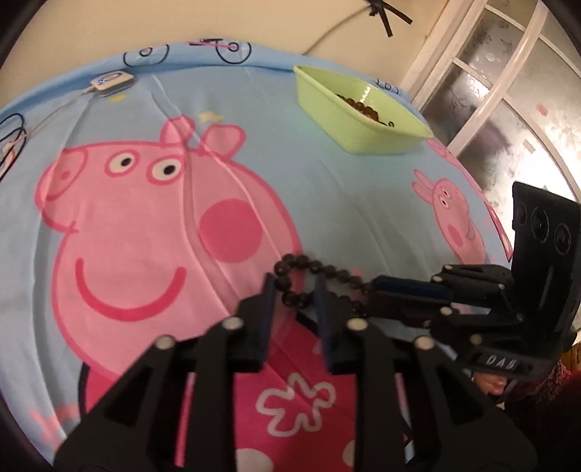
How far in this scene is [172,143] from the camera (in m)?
0.165

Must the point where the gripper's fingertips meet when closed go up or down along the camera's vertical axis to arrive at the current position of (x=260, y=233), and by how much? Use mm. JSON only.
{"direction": "up", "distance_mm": 33}

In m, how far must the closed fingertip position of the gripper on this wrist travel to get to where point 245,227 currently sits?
0.050

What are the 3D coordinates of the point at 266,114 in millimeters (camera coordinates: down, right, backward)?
(-135, -30, -234)

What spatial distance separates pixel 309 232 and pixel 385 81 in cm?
63.2

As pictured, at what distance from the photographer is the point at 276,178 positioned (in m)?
0.178

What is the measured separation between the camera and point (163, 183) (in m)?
0.141

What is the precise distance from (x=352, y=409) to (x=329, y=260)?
0.329ft

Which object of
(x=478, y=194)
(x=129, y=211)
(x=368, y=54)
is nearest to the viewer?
(x=129, y=211)

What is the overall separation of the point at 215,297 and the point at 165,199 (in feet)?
0.251

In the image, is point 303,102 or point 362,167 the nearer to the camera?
point 362,167

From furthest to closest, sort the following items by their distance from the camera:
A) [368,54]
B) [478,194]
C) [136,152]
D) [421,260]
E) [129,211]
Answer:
[368,54], [478,194], [421,260], [136,152], [129,211]

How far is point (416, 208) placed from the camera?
0.734ft

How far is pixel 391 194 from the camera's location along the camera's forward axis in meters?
0.220

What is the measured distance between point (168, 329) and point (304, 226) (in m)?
0.111

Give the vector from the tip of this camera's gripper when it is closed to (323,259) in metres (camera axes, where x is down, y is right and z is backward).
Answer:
(-0.015, 0.021, -0.019)

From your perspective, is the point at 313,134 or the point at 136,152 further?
the point at 313,134

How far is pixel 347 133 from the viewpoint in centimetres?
21.8

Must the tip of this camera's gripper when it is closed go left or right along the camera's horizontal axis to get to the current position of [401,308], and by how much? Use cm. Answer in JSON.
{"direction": "right", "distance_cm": 6.5}

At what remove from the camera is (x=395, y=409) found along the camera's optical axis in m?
0.040

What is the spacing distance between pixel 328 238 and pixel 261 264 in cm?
5.4

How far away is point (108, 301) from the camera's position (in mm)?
88

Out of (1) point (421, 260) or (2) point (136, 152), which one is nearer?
(2) point (136, 152)

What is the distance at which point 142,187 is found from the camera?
0.439 ft

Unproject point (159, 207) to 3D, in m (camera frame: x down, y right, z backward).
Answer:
(-0.015, -0.089, -0.131)

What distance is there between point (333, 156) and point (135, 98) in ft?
0.836

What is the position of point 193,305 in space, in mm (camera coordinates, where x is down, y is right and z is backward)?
(40, -53, -107)
